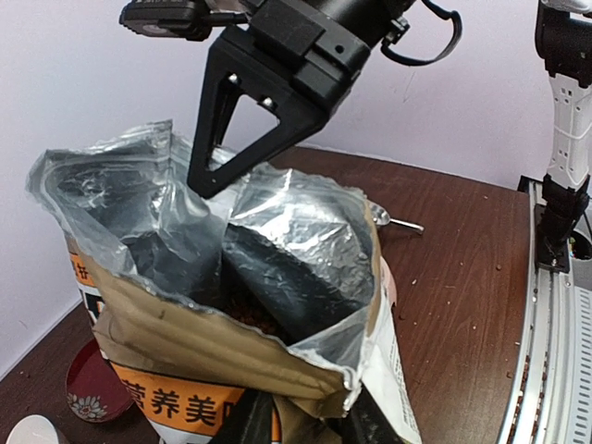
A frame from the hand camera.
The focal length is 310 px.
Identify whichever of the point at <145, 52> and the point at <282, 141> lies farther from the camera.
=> the point at <145, 52>
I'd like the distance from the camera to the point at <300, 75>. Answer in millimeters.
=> 111 millimeters
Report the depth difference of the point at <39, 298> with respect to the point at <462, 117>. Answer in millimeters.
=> -204 millimeters
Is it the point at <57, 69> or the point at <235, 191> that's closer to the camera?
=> the point at <235, 191>
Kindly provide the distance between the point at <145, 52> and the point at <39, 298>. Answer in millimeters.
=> 544 millimeters
